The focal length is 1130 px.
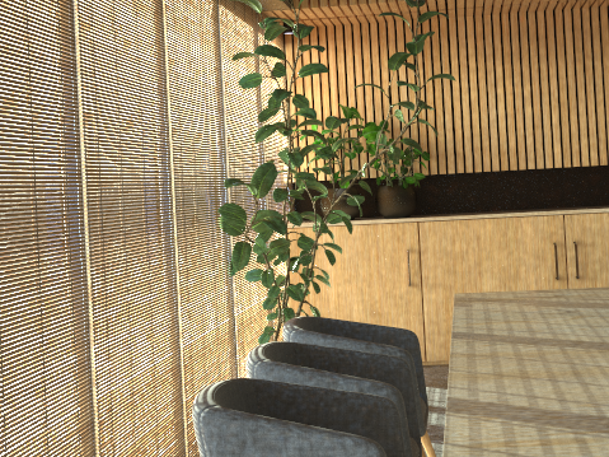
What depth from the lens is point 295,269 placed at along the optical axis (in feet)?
28.0

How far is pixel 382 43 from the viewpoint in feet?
33.8

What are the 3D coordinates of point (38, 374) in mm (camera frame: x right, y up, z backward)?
(-973, -533, -4192)

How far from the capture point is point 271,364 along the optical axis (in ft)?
14.3

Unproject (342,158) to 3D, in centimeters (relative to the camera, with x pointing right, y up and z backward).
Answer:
(36, 66, -1059)

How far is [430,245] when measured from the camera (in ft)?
31.8

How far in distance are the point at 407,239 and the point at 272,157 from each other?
53.9 inches

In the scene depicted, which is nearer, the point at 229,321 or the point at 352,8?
the point at 229,321

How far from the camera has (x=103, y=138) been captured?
5042mm

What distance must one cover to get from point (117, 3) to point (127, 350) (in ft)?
5.37

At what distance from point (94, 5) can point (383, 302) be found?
17.4ft

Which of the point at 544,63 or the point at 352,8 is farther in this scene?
the point at 544,63

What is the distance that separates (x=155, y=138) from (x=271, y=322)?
136 inches

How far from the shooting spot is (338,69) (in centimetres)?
1035

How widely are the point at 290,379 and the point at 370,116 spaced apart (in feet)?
20.5

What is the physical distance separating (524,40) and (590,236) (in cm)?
191

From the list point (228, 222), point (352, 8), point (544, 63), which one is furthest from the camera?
point (544, 63)

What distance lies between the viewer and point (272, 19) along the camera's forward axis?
7.01m

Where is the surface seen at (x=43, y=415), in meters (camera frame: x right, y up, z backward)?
(-0.96, -0.69, -4.25)

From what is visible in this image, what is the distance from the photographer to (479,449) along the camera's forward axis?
2.72 m

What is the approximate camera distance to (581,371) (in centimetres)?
372

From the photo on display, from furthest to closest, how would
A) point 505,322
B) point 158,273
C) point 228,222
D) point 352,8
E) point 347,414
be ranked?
1. point 352,8
2. point 228,222
3. point 158,273
4. point 505,322
5. point 347,414

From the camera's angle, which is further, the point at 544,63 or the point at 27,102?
the point at 544,63
